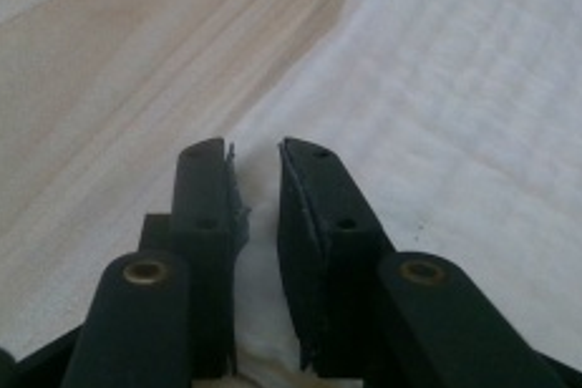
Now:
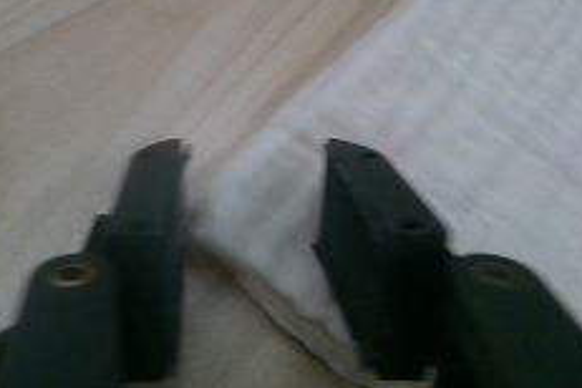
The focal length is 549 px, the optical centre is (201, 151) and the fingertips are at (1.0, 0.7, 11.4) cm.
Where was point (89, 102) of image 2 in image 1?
[26, 99]
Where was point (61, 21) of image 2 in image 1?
[3, 23]
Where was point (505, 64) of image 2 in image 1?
[446, 75]
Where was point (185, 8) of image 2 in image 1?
[125, 7]
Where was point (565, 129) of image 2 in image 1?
[513, 134]
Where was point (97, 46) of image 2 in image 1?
[36, 46]
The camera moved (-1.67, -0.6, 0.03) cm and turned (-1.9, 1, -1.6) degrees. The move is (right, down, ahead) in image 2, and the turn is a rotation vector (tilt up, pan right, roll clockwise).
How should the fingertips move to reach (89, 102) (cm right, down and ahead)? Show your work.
Same point in image 1: (26, 99)
Lens distortion: small
Without the rotation = (26, 99) rotated by (1.9, -1, 1.6) degrees = (16, 75)
Disparity in x = 16 - 89 = -73 px
Pixels from centre = 16 - 201 = -185 px
Depth = (focal length × move right - pixels from centre × move ahead) / disparity = (549 × (-1.67) - (-185) × 0.03) / (-73) = (-916.83 - (-5.55)) / (-73) = -911.28 / (-73) = 12.5 cm
Right of the camera = (x - centre x) × depth / focal length = (89 - 201) × 12.5 / 549 = -2.6 cm
Down from the camera = (y - centre y) × depth / focal length = (102 - 151) × 12.5 / 549 = -1.1 cm
From the fingertips = (right, down, depth) - fingertips = (-2.6, -1.1, 12.5) - (1.0, 0.7, 11.4) = (-3.6, -1.8, 1.1) cm
If I closed now, would that point be between the fingertips? no
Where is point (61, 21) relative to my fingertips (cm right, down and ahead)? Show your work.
Same point in image 1: (3, 23)
Lens distortion: small
Without the rotation = (3, 23) rotated by (1.9, -1, 1.6) degrees = (-6, -3)
Disparity in x = -6 - 61 = -67 px
Pixels from centre = -6 - 201 = -207 px
Depth = (focal length × move right - pixels from centre × move ahead) / disparity = (549 × (-1.67) - (-207) × 0.03) / (-67) = (-916.83 - (-6.21)) / (-67) = -910.62 / (-67) = 13.6 cm
Right of the camera = (x - centre x) × depth / focal length = (61 - 201) × 13.6 / 549 = -3.5 cm
Down from the camera = (y - centre y) × depth / focal length = (21 - 151) × 13.6 / 549 = -3.2 cm
From the fingertips = (right, down, depth) - fingertips = (-3.5, -3.2, 13.6) - (1.0, 0.7, 11.4) = (-4.5, -3.9, 2.2) cm
If I closed now, would that point be between the fingertips? no
